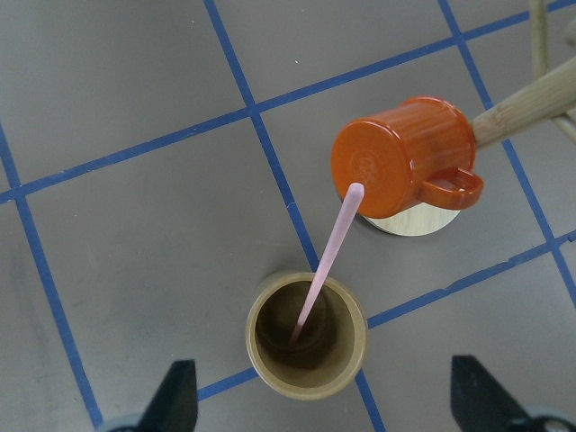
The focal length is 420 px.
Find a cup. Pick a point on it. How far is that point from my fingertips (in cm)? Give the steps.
Where the fingertips would meet: pixel (320, 366), depth ≈ 16.0 cm
Cup: pixel (312, 369), depth ≈ 32.2 cm
Ahead = object depth − fingertip depth = 32.2 − 16.0 = 16.2 cm
Right of the fingertips ≈ 0.6 cm
Down from the fingertips ≈ 6.0 cm
Total distance = √(ahead² + right² + down²) = √(16.2² + 0.6² + 6.0²) = 17.3 cm
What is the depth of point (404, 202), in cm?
25.2
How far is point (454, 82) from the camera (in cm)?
43.7
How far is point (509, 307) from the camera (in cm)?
41.7
